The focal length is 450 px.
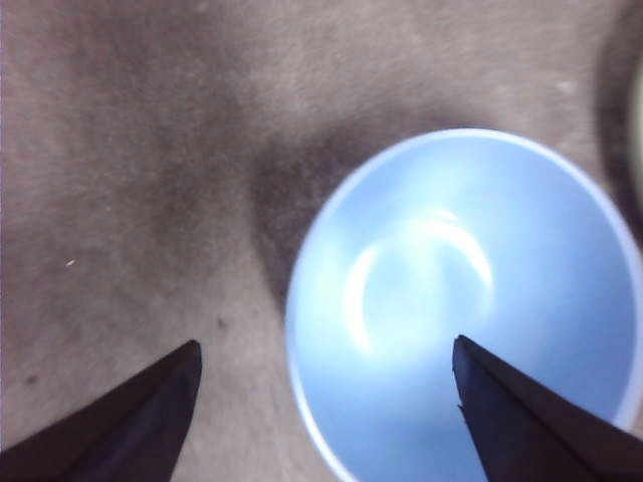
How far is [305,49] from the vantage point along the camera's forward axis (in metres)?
0.20

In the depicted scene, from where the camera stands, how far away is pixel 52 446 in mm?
74

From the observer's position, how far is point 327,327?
18.6cm

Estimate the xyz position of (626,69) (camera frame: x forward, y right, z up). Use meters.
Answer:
(0.237, 0.154, 0.089)

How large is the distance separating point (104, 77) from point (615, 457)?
0.20 meters

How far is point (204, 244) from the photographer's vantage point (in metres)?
0.19

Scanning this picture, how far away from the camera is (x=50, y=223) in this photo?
0.589 ft

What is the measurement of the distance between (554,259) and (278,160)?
0.12 metres

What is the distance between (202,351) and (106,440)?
112 mm

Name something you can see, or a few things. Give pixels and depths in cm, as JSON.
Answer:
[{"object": "bowl", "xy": [463, 302], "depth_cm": 20.4}]

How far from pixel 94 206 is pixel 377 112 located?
126 mm

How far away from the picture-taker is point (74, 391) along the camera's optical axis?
17.9cm

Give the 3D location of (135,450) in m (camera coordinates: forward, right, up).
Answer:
(0.089, -0.038, -0.041)

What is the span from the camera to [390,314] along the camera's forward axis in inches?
7.88

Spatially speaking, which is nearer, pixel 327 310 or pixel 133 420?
pixel 133 420

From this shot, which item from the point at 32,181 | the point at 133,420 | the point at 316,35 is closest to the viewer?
the point at 133,420

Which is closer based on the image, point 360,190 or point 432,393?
point 360,190

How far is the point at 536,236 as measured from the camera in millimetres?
192
